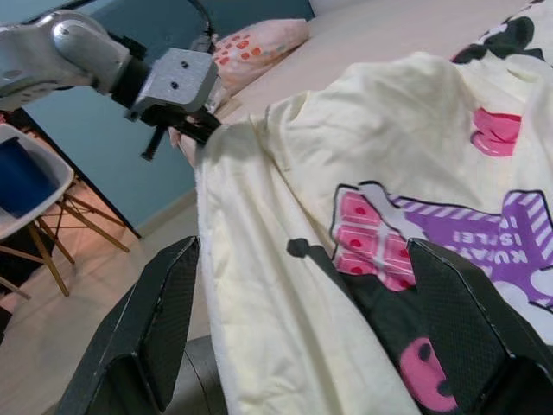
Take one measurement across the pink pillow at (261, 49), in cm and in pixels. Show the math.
Real size ≈ 15.6 cm
Edges: (246, 27), (273, 65)
Apparent size = √((273 - 246)² + (65 - 27)²) = 47 px
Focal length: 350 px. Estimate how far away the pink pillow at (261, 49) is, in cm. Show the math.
Distance from the camera = focal length · real size / apparent size = 350 · 15.6 / 47 = 116.2 cm
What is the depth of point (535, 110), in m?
0.29
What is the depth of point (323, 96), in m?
0.34
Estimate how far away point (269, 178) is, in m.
0.33
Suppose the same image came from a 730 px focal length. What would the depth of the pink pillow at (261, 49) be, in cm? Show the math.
Distance from the camera = focal length · real size / apparent size = 730 · 15.6 / 47 = 242.3 cm
